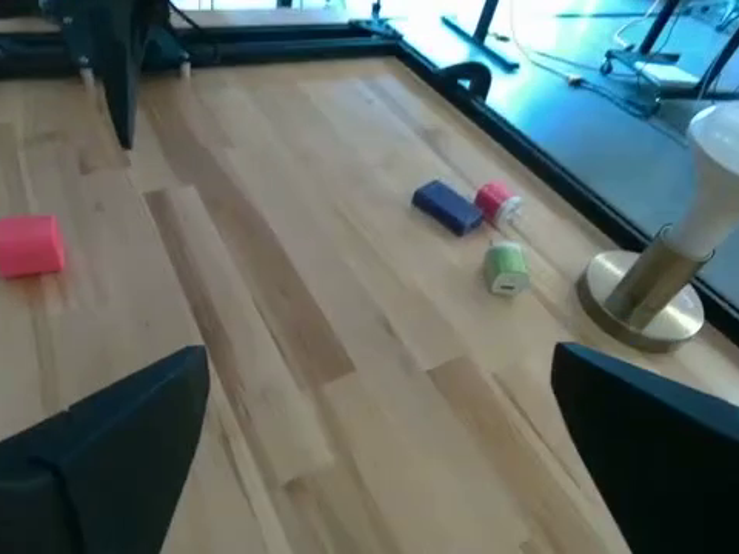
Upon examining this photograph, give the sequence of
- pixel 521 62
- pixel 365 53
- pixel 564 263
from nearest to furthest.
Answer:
1. pixel 564 263
2. pixel 365 53
3. pixel 521 62

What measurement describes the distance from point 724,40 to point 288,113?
154.13 inches

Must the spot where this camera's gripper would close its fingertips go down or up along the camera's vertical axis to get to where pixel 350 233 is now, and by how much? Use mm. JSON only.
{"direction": "up", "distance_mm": 57}

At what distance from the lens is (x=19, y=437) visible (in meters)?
0.06

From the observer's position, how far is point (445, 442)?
0.32 metres

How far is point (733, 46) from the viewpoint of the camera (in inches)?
117.90

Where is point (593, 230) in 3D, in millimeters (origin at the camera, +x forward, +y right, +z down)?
(522, 230, -48)

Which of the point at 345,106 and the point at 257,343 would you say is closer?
the point at 257,343

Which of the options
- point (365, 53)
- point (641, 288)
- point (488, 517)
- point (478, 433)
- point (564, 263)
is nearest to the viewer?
point (488, 517)

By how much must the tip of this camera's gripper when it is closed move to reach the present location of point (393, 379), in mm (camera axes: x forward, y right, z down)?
(235, 11, 52)

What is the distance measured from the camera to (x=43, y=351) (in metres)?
0.30

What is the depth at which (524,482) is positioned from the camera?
12.28 inches

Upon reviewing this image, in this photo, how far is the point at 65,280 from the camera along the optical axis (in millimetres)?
343

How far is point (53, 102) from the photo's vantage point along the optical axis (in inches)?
19.20

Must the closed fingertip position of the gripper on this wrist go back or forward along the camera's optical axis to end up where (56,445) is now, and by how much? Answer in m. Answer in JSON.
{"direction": "back", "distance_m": 0.049}

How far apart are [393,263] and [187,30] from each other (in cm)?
43.1

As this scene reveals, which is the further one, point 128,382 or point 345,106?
point 345,106

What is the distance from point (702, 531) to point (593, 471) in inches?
0.97

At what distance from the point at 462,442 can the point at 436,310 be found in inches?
4.35

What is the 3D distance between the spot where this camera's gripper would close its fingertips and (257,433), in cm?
21.5

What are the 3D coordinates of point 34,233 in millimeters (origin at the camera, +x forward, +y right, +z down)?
(325, -227, -30)

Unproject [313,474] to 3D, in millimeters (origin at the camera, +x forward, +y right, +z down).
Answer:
(288, -33, 115)

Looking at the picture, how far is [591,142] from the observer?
261.1 centimetres

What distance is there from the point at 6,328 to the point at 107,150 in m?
0.21

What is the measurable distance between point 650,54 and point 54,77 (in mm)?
3890

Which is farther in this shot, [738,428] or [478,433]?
[478,433]

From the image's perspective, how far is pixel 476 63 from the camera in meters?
0.67
